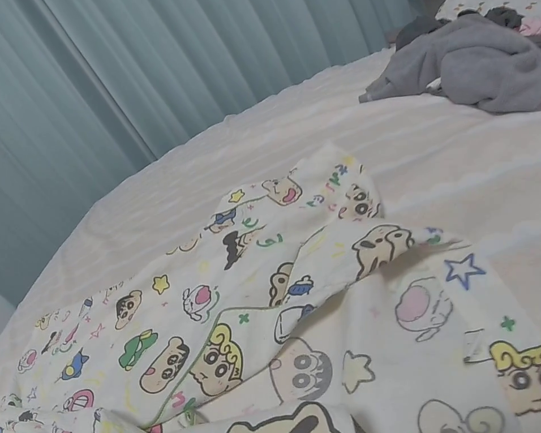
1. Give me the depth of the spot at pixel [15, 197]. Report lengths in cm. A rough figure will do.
145 cm
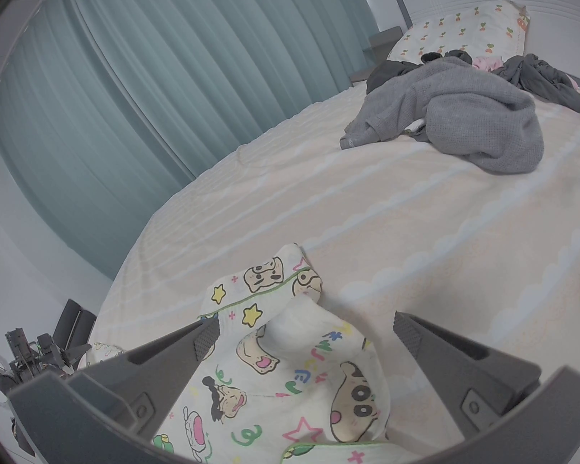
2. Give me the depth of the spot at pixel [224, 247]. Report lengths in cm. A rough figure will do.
30 cm
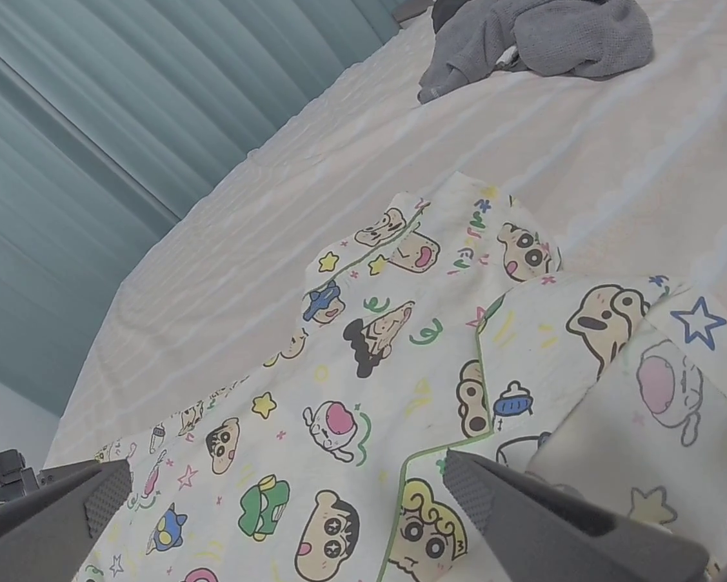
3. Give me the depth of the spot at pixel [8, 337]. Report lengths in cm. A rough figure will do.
118 cm
